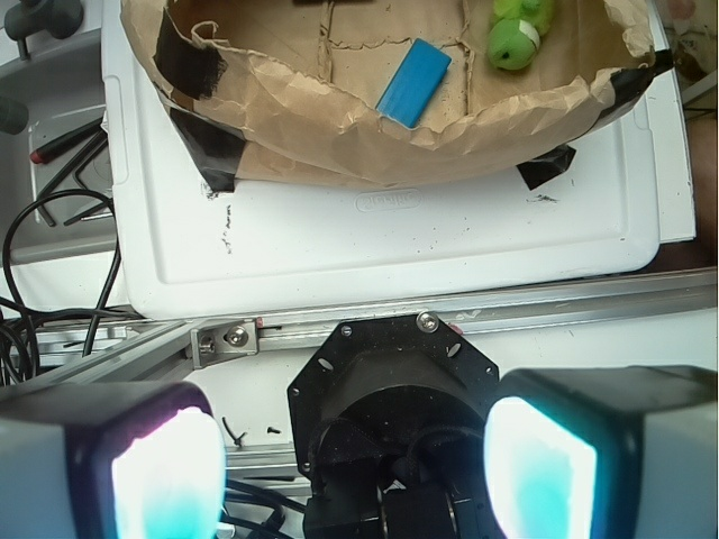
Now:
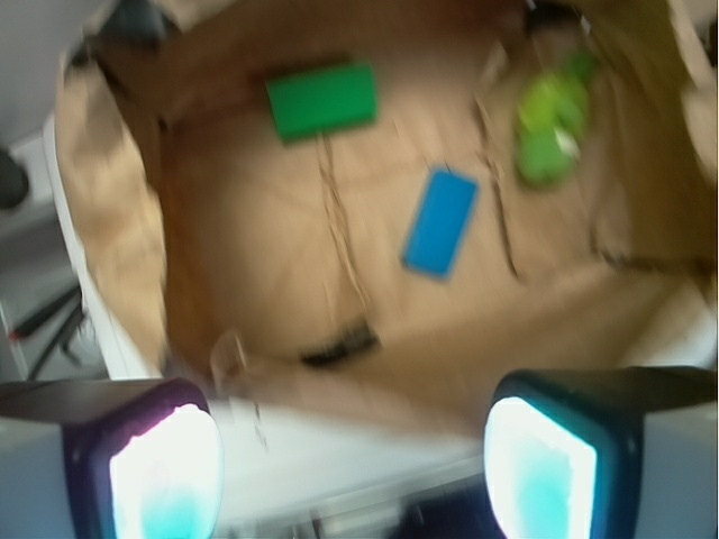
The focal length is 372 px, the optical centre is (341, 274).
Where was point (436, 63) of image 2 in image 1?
out of view
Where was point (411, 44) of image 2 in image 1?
out of view
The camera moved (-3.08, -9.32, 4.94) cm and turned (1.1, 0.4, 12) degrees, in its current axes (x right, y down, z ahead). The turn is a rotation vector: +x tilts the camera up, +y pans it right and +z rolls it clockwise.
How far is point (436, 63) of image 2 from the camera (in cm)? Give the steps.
Match in image 1: out of view, so can't triangulate
Estimated depth ≈ 25.8 cm
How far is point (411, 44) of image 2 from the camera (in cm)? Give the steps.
Match in image 1: out of view, so can't triangulate
Estimated depth ≈ 24.5 cm
